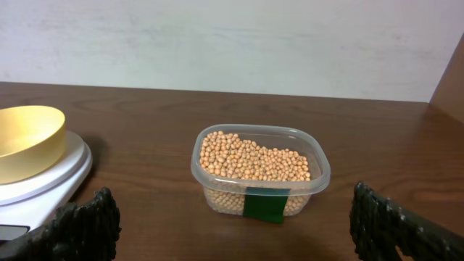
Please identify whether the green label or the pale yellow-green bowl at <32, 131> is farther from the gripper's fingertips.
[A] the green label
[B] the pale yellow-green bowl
B
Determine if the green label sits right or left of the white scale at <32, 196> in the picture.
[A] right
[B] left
A
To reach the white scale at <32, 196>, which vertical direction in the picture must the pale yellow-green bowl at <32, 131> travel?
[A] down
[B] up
A
